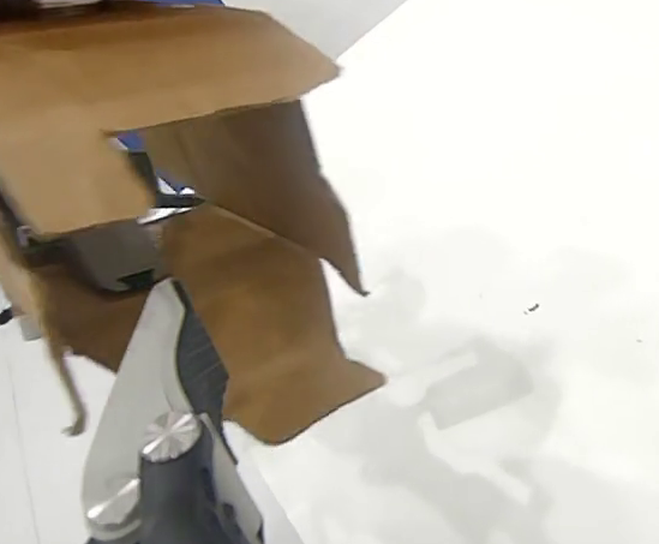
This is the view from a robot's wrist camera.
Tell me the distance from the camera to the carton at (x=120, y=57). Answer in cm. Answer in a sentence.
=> The distance between the lens and the carton at (x=120, y=57) is 13.7 centimeters.
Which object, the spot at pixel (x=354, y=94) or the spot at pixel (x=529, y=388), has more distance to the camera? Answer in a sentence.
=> Seen from the camera, of the spot at pixel (x=354, y=94) and the spot at pixel (x=529, y=388) the further one is the spot at pixel (x=354, y=94).
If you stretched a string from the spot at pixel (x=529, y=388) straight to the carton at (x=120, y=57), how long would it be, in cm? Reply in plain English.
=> Straight-line distance, the spot at pixel (x=529, y=388) to the carton at (x=120, y=57): 29.9 centimeters.
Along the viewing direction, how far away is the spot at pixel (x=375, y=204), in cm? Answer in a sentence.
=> The z-distance from the camera to the spot at pixel (x=375, y=204) is 52.9 centimeters.
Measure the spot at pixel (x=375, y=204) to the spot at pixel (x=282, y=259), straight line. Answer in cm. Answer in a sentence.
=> Between the spot at pixel (x=375, y=204) and the spot at pixel (x=282, y=259), the distance is 33.3 centimeters.
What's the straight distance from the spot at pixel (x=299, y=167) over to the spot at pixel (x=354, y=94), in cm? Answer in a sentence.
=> As the crow flies, the spot at pixel (x=299, y=167) to the spot at pixel (x=354, y=94) is 50.8 centimeters.
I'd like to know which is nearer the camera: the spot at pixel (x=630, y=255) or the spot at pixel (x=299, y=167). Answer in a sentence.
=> Of the spot at pixel (x=630, y=255) and the spot at pixel (x=299, y=167), the shallower in depth is the spot at pixel (x=299, y=167).
